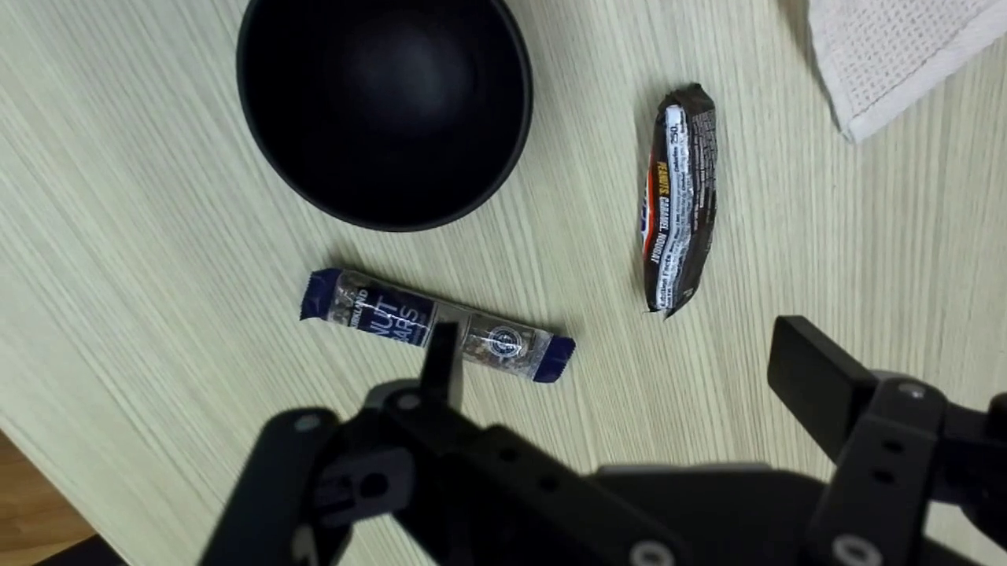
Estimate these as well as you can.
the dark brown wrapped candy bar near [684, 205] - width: 3.8 centimeters.
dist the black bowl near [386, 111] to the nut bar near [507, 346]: 15.0 centimeters.
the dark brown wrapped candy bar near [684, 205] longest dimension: 12.7 centimeters.
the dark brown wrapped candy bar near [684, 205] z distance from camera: 29.5 centimeters.
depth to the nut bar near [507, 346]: 34.4 centimeters.
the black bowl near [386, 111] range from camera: 28.5 centimeters.
